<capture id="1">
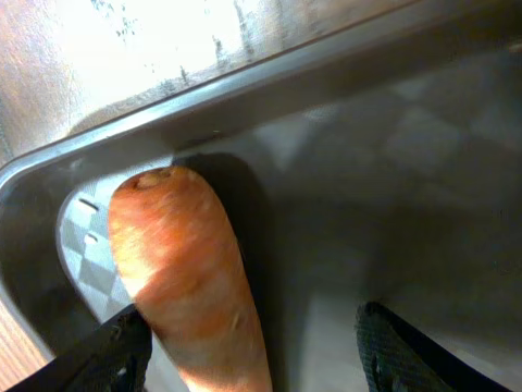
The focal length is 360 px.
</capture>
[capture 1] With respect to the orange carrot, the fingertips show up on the right side of the frame.
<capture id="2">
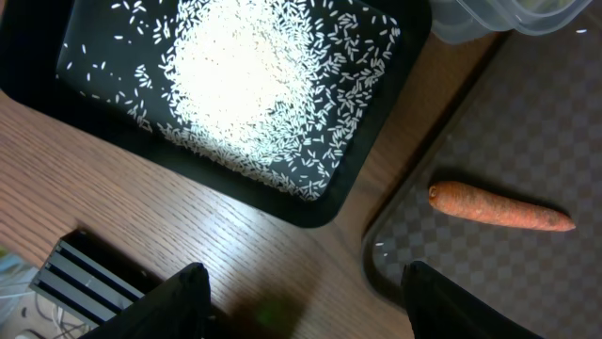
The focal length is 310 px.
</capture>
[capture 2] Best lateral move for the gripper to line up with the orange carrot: right.
